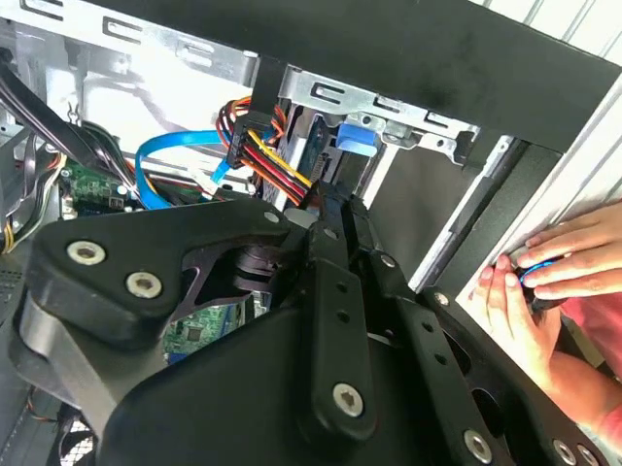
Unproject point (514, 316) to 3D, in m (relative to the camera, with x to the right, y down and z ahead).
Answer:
(0.232, 0.099, 0.433)

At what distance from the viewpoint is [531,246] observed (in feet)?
1.393

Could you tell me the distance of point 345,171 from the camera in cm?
17.7

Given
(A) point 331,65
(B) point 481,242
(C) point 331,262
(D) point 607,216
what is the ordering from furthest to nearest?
(D) point 607,216 > (B) point 481,242 > (A) point 331,65 > (C) point 331,262

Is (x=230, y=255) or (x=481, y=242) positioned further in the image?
(x=481, y=242)

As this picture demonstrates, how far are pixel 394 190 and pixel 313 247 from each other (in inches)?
7.63

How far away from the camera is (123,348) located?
6.9 cm

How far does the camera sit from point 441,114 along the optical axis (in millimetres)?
145

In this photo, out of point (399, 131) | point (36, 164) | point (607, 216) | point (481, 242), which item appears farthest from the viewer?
point (607, 216)

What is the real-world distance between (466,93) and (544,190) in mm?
317

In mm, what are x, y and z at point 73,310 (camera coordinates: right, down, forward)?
(-42, 14, 67)

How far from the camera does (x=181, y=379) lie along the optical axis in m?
0.063

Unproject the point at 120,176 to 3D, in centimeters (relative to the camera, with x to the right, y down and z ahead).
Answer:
(-12.2, -3.5, 24.6)

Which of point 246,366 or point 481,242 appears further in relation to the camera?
point 481,242

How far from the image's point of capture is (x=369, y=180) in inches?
7.12

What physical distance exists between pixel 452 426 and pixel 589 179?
42.7 centimetres

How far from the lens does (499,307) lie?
1.442 feet

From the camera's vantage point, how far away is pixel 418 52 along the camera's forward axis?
0.130 m

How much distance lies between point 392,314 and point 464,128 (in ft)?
0.295

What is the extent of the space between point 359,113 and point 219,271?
0.088m

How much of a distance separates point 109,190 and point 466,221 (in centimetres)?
27.6

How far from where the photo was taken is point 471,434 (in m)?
0.070

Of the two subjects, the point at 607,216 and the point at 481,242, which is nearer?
the point at 481,242
